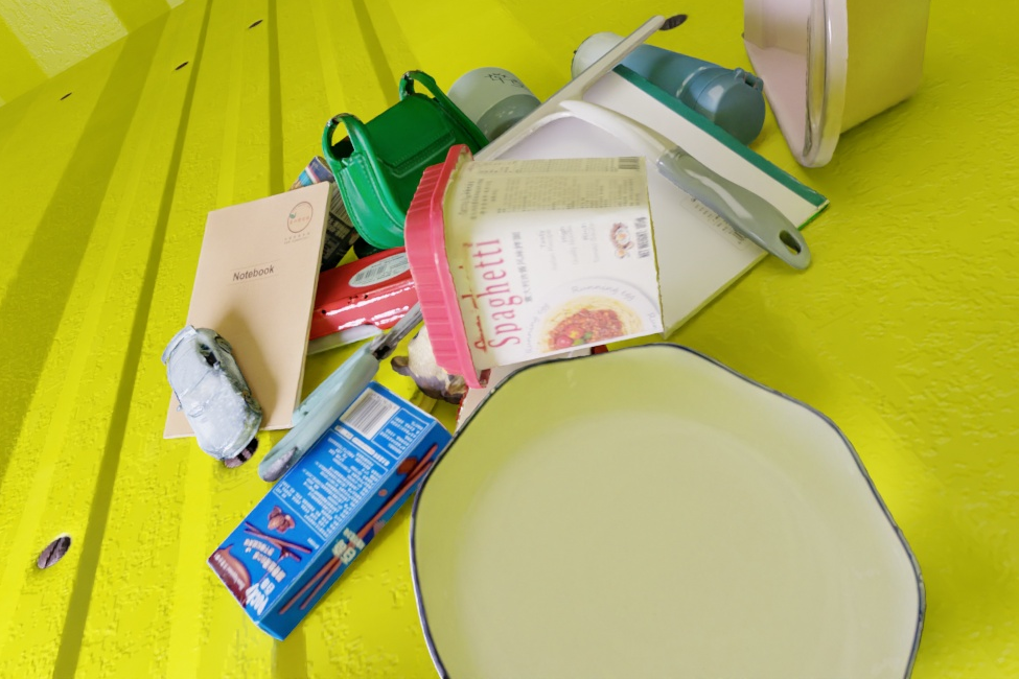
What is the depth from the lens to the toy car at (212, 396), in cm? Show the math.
Edge pixels: (181, 328), (246, 461)
Physical size across the view ≈ 11.5 cm
Size in pixels = √((246 − 181)² + (461 − 328)²) = 148 px
Focal length ≈ 960 px
Distance from the camera = focal length × physical size ÷ size in pixels = 960 × 11.5 ÷ 148 = 74.6 cm
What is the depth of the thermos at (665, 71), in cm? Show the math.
Edge pixels: (578, 46), (764, 118)
Physical size across the view ≈ 16.6 cm
Size in pixels = √((764 − 578)² + (118 − 46)²) = 199 px
Distance from the camera = focal length × physical size ÷ size in pixels = 960 × 16.6 ÷ 199 = 80.1 cm
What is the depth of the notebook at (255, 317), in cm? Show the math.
Edge pixels: (300, 188), (263, 430)
Physical size across the view ≈ 20.2 cm
Size in pixels = √((300 − 263)² + (430 − 188)²) = 245 px
Distance from the camera = focal length × physical size ÷ size in pixels = 960 × 20.2 ÷ 245 = 79.2 cm
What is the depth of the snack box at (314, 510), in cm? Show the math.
Edge pixels: (419, 408), (241, 607)
Physical size across the view ≈ 16.7 cm
Size in pixels = √((419 − 241)² + (607 − 408)²) = 267 px
Distance from the camera = focal length × physical size ÷ size in pixels = 960 × 16.7 ÷ 267 = 60.0 cm
